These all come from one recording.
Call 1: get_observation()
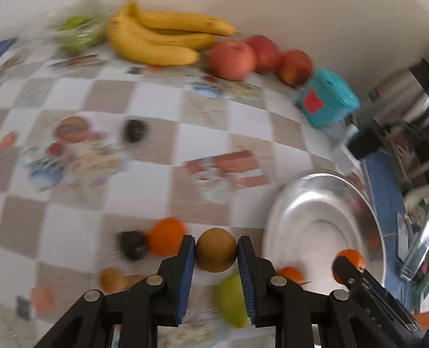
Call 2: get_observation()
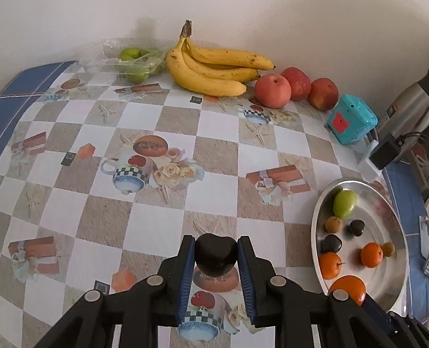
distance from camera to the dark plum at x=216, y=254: 109 millimeters.
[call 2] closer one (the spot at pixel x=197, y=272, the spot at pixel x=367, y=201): The spot at pixel x=197, y=272.
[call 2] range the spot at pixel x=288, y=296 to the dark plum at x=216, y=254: 54 millimeters.
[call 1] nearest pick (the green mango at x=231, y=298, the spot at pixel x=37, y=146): The green mango at x=231, y=298.
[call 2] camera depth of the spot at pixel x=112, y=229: 223 millimeters.
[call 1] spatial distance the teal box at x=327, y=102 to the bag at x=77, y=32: 415 millimeters.
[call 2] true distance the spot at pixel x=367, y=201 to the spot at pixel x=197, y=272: 309 millimeters.
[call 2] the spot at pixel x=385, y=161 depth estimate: 304 millimeters.
